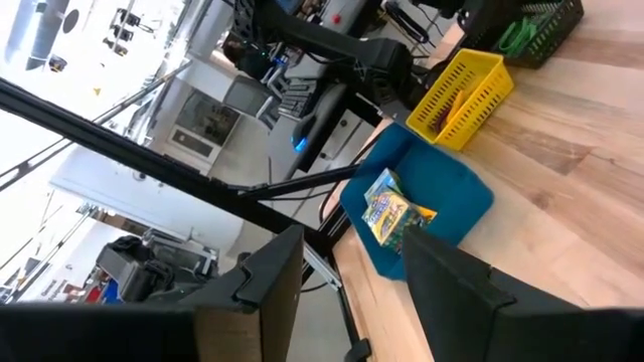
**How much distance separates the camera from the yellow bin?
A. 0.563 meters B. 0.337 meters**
A

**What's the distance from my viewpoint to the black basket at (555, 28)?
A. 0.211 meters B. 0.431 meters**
B

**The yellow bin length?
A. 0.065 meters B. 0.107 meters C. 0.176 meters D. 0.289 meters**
C

